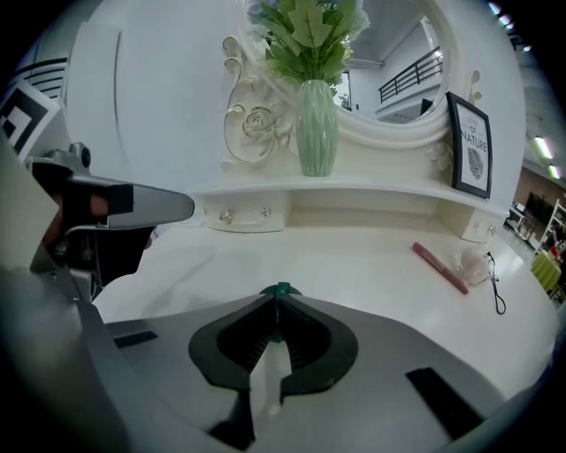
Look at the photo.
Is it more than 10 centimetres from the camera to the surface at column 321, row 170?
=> yes
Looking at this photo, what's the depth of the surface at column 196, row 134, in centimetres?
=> 29.3 centimetres
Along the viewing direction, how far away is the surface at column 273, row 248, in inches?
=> 7.8 inches
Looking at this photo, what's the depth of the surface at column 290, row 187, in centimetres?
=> 17.0 centimetres
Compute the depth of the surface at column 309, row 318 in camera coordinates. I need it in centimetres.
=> 6.6 centimetres
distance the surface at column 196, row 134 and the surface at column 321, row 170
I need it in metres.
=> 0.367 metres
